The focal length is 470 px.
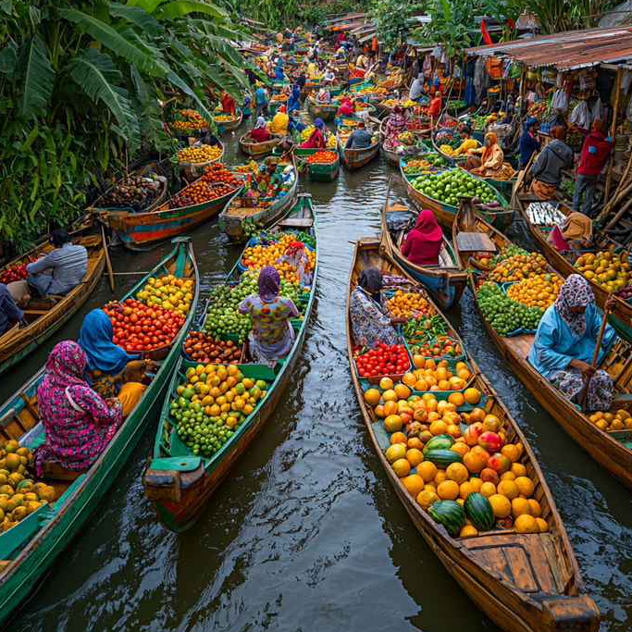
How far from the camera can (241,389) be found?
5360 mm

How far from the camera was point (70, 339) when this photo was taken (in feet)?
25.8

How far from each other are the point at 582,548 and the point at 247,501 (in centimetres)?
336

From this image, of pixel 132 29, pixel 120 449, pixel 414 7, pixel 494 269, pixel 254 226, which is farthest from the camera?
pixel 414 7

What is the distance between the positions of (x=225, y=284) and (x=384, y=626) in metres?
5.32

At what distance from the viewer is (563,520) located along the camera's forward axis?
473 cm

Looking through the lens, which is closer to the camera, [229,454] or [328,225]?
[229,454]

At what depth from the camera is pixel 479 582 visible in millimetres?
3475

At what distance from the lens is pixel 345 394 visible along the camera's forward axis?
265 inches

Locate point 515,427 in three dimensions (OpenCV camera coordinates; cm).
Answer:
(192, 107, 449)

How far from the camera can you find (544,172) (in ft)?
34.3

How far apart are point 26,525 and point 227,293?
419 cm

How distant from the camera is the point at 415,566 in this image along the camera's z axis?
4416 mm

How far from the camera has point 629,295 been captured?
21.4 ft

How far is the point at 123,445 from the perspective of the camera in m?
5.06

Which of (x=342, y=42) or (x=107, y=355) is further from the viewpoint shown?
(x=342, y=42)

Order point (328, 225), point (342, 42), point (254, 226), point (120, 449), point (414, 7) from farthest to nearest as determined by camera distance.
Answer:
point (342, 42)
point (414, 7)
point (328, 225)
point (254, 226)
point (120, 449)

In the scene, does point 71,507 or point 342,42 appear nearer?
point 71,507

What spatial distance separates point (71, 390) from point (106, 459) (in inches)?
35.9

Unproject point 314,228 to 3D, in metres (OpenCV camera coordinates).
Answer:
(-0.04, -1.90, 10.05)

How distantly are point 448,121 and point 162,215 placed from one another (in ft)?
37.5

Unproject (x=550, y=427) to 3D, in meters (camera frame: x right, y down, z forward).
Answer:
(2.90, 1.37, 5.77)

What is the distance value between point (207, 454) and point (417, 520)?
2.15 meters
